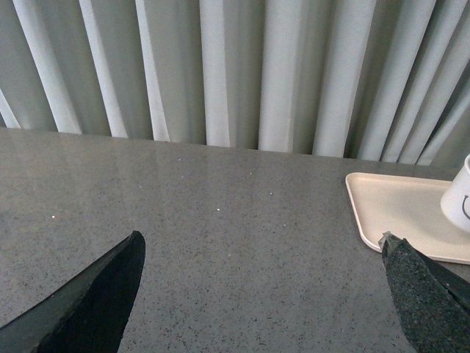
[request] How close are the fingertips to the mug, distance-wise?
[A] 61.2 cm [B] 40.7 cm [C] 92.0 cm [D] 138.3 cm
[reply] B
